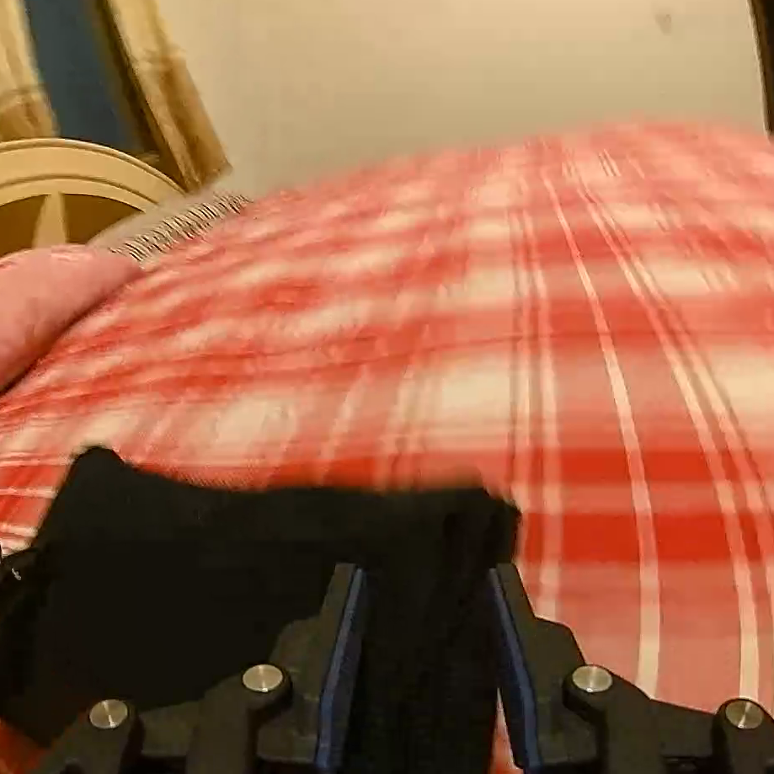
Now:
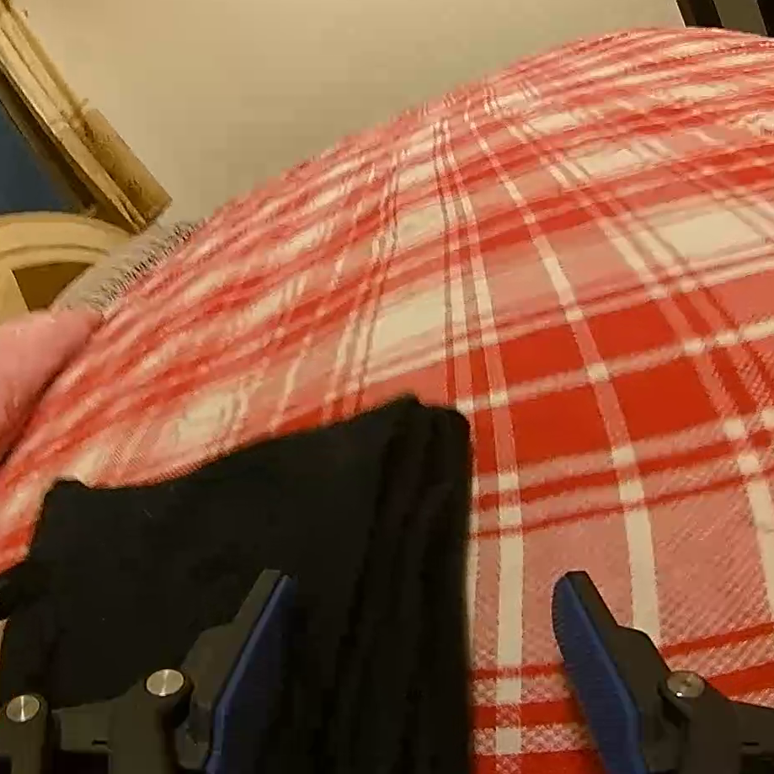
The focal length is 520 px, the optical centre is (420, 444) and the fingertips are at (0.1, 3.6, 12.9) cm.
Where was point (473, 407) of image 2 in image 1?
[527, 494]
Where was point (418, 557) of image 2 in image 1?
[471, 640]
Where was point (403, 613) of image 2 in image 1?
[458, 673]
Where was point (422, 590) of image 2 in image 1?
[473, 672]
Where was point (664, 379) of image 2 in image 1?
[694, 514]
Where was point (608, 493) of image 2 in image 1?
[631, 609]
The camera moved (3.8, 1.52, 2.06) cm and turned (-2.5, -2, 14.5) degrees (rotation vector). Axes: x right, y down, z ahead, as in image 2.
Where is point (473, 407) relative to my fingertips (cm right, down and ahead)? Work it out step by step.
Same point in image 1: (527, 494)
Lens distortion: small
Without the rotation = (527, 494) rotated by (2.5, 2, -14.5) degrees = (552, 441)
Disparity in x = 552 - 473 = 79 px
Pixels from centre = 552 - 420 = 132 px
Depth = (focal length · move right - pixels from centre · move ahead) / disparity = (520 · 3.8 - 132 · 2.06) / 79 = (1976 - 271.92) / 79 = 1704.08 / 79 = 21.6 cm
Right of the camera = (x - centre x) · depth / focal length = (473 - 420) · 21.6 / 520 = 2.2 cm
Down from the camera = (y - centre y) · depth / focal length = (407 - 444) · 21.6 / 520 = -1.5 cm
Offset = (right, down, depth) - fingertips = (2.2, -1.5, 21.6) - (0.1, 3.6, 12.9) = (2.1, -5.1, 8.7) cm
Between the fingers? no
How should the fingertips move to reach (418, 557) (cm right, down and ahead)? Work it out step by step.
Same point in image 1: (471, 640)
Lens distortion: small
Without the rotation = (471, 640) rotated by (2.5, 2, -14.5) degrees = (533, 595)
Disparity in x = 533 - 418 = 115 px
Pixels from centre = 533 - 420 = 113 px
Depth = (focal length · move right - pixels from centre · move ahead) / disparity = (520 · 3.8 - 113 · 2.06) / 115 = (1976 - 232.78) / 115 = 1743.22 / 115 = 15.2 cm
Right of the camera = (x - centre x) · depth / focal length = (418 - 420) · 15.2 / 520 = -0.1 cm
Down from the camera = (y - centre y) · depth / focal length = (557 - 444) · 15.2 / 520 = 3.3 cm
Offset = (right, down, depth) - fingertips = (-0.1, 3.3, 15.2) - (0.1, 3.6, 12.9) = (-0.2, -0.3, 2.3) cm
Between the fingers? no
